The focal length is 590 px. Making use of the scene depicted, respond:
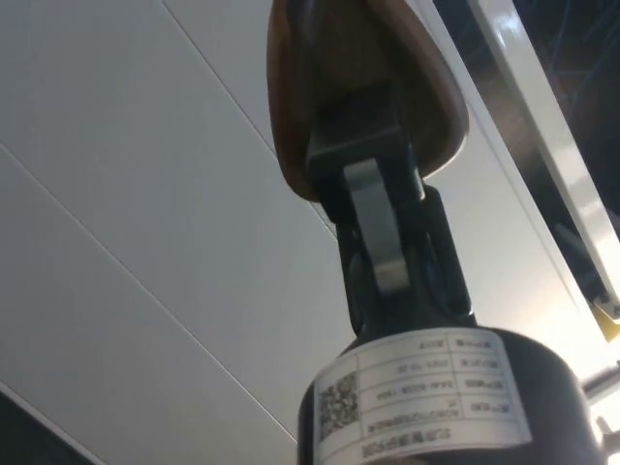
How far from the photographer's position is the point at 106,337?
1.32 meters

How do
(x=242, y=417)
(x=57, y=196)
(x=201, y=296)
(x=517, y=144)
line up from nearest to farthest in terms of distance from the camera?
(x=57, y=196) < (x=201, y=296) < (x=242, y=417) < (x=517, y=144)

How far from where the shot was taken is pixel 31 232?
1.21 meters

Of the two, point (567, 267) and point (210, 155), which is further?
point (567, 267)

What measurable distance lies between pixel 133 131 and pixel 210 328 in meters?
0.47

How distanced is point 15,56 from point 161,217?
15.52 inches

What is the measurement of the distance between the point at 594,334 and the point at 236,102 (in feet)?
3.45

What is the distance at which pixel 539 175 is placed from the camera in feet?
7.57

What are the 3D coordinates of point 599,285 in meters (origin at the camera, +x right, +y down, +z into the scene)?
(1.046, 0.154, 2.164)

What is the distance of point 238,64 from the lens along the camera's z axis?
3.739 feet

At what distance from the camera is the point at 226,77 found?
1.14 meters

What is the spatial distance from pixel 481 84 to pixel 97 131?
1.44m

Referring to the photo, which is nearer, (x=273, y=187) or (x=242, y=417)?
(x=273, y=187)

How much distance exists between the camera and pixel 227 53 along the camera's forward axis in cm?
113.0

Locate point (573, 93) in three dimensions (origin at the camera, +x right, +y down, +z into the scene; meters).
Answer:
(1.003, -0.573, 2.276)

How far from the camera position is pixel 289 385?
56.73 inches

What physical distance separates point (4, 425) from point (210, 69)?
36.47 inches

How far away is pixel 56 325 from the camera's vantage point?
4.244ft

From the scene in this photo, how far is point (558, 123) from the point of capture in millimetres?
2017

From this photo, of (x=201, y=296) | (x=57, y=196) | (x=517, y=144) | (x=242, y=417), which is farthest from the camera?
(x=517, y=144)

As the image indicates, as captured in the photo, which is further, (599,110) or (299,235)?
(599,110)

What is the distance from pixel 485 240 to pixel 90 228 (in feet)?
2.96

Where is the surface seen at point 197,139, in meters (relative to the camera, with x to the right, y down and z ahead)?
(-0.230, -0.209, 1.184)
